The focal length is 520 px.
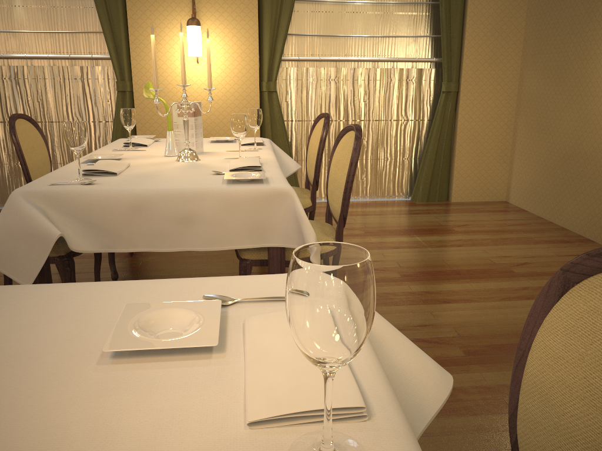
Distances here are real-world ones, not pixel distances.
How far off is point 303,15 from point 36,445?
4.65 meters

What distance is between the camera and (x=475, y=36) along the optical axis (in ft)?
15.4

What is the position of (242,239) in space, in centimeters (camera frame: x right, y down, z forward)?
(-23, 5, 201)

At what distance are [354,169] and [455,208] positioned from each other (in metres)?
2.92

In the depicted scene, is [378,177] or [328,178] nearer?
[328,178]

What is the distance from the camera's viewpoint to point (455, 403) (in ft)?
6.28

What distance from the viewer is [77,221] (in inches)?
75.8

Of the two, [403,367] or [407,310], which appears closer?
[403,367]

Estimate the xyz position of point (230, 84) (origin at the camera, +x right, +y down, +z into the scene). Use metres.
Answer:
(-0.62, -1.24, 4.56)

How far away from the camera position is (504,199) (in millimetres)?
5145

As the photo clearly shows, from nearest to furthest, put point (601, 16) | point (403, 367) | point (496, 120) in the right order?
1. point (403, 367)
2. point (601, 16)
3. point (496, 120)

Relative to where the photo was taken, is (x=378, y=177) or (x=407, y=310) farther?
(x=378, y=177)

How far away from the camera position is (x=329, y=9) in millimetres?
4705

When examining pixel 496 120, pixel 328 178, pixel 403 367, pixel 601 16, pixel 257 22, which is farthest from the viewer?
pixel 496 120

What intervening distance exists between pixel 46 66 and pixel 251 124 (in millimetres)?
2619

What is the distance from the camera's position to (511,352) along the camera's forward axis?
2.27m

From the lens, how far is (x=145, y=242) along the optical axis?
1968 mm

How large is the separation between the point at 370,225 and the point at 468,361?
2.15 m

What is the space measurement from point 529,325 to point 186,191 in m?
1.41

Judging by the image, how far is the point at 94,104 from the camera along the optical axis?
4.64 meters

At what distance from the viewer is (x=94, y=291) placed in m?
0.98

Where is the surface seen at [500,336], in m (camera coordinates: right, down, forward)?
(0.93, 0.51, 2.42)

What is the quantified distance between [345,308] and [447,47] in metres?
4.75
